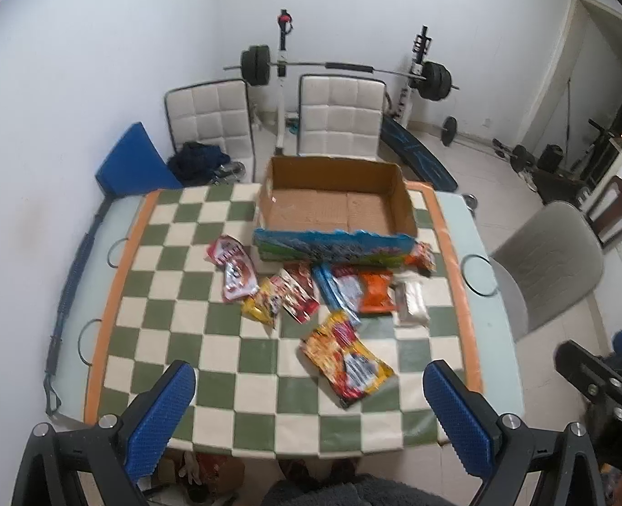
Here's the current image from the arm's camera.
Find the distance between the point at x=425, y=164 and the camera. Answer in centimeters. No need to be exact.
Roughly 182 cm.
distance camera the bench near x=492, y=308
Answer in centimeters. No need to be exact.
Roughly 59 cm.
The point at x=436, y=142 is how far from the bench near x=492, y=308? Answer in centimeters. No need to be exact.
Roughly 222 cm.
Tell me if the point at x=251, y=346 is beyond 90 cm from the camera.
No.
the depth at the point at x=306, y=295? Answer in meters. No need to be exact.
Roughly 0.58 m.
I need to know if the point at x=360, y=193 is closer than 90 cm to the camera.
Yes.
